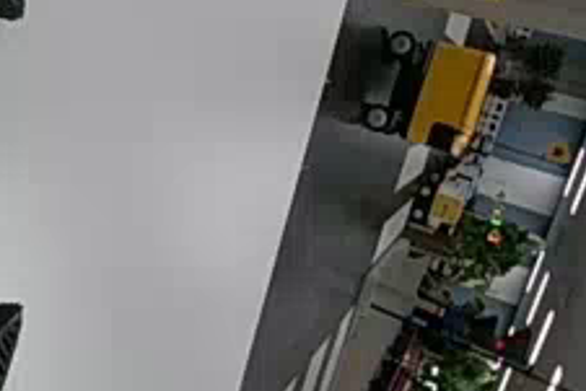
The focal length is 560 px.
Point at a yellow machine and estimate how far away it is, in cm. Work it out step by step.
Location: (462, 66)
Edge pixels: (435, 146), (467, 50)
Apparent span = sqrt((467 - 435)**2 + (146 - 50)**2) = 101 px
True span ~ 67.4 cm
Distance = focal length * true span / apparent span = 560 * 67.4 / 101 = 373.7 cm
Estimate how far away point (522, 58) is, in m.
10.389
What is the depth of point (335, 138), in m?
3.611
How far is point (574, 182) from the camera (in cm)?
998.0
